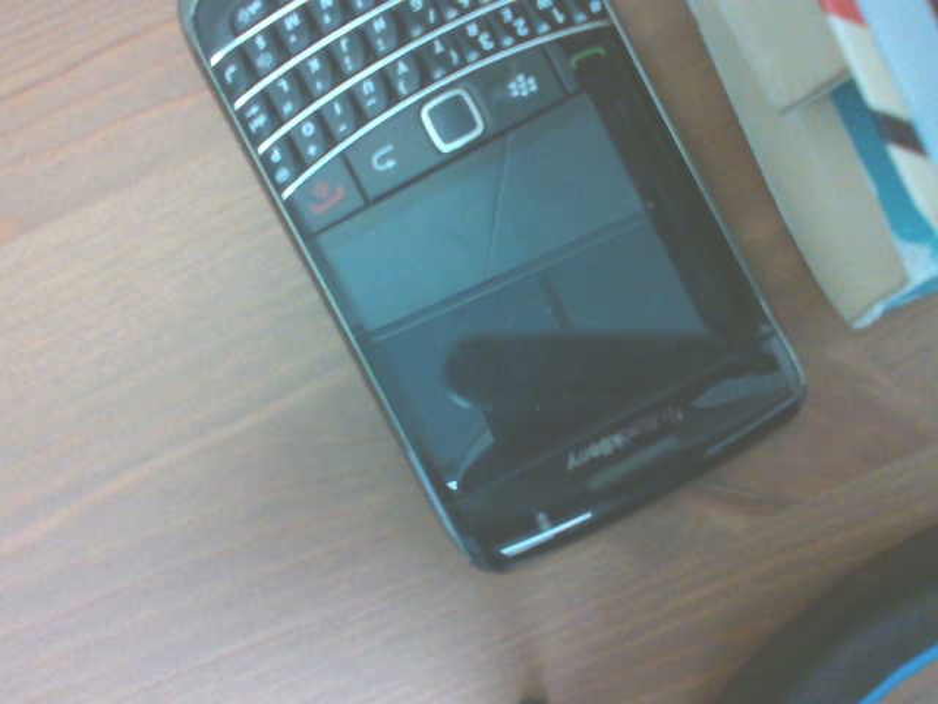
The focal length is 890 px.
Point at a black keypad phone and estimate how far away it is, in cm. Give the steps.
Location: (499, 280)
Opposite edges: (325, 296), (668, 120)
Size in the image = sqrt((668 - 325)^2 + (296 - 120)^2) = 386 px
Physical size: about 5.8 cm
Distance = focal length * physical size / size in the image = 890 * 5.8 / 386 = 13.4 cm
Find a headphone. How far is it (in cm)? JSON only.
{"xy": [865, 651], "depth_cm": 12.5}
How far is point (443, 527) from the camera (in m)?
0.145
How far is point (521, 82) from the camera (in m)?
0.132
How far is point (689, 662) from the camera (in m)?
0.145
